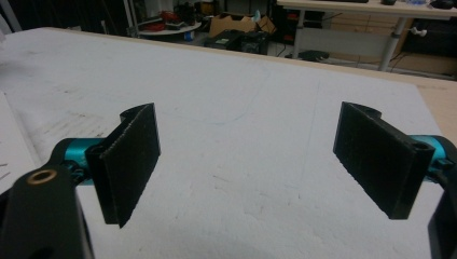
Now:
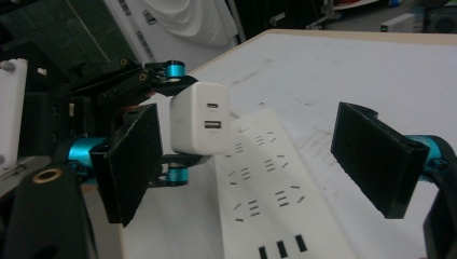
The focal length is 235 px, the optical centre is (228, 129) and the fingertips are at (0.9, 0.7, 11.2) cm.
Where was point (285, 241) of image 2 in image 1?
out of view
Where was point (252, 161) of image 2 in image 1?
out of view
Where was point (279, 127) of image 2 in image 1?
[8, 116]
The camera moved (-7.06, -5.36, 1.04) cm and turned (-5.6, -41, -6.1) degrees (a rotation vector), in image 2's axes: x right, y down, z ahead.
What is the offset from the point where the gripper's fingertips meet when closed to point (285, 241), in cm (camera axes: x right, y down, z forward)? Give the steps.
Same point in image 1: out of view, so can't triangulate
Depth by eye ≈ 16.9 cm
Right of the camera = (x - centre x) · depth / focal length = (285 - 228) · 16.9 / 235 = 4.1 cm
Down from the camera = (y - centre y) · depth / focal length = (241 - 129) · 16.9 / 235 = 8.1 cm
Offset = (right, down, depth) - fingertips = (4.1, 8.1, 16.9) - (0.9, 0.7, 11.2) = (3.2, 7.4, 5.7) cm
Between the fingers? no
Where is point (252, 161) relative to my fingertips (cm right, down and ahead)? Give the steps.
Same point in image 1: out of view, so can't triangulate
Depth by eye ≈ 24.4 cm
Right of the camera = (x - centre x) · depth / focal length = (252 - 228) · 24.4 / 235 = 2.5 cm
Down from the camera = (y - centre y) · depth / focal length = (161 - 129) · 24.4 / 235 = 3.3 cm
Offset = (right, down, depth) - fingertips = (2.5, 3.3, 24.4) - (0.9, 0.7, 11.2) = (1.6, 2.6, 13.2) cm
Between the fingers? no
